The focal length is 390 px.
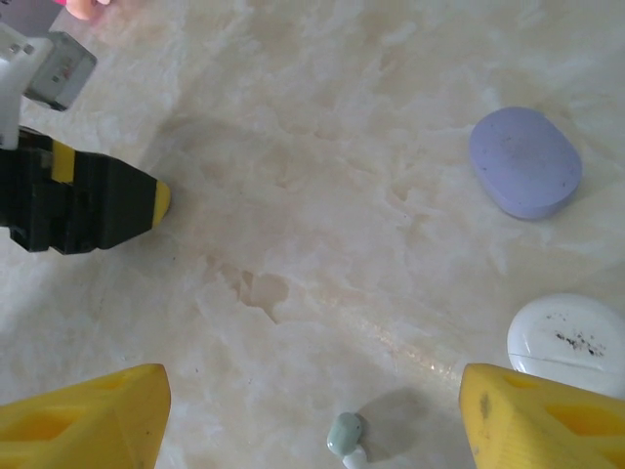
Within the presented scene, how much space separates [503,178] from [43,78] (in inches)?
10.33

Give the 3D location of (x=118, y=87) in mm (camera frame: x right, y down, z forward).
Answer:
(-207, -161, 405)

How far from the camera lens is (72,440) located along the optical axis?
2.37 inches

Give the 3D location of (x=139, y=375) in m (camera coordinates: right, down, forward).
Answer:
(-0.037, 0.029, 0.082)

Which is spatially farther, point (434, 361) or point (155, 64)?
point (155, 64)

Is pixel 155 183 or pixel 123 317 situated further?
pixel 123 317

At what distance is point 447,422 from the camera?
19.0 centimetres

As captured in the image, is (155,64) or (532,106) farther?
(155,64)

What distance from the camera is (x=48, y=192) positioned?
0.220 metres

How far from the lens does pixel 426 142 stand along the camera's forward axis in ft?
0.786

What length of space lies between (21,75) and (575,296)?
1.019ft

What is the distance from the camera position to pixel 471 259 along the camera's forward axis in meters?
0.208

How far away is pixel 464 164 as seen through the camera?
0.225 metres

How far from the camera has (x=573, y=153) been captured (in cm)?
17.9

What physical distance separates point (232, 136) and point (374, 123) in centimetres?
11.9

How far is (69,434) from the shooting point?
0.062 metres

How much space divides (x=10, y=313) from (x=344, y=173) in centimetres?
35.1
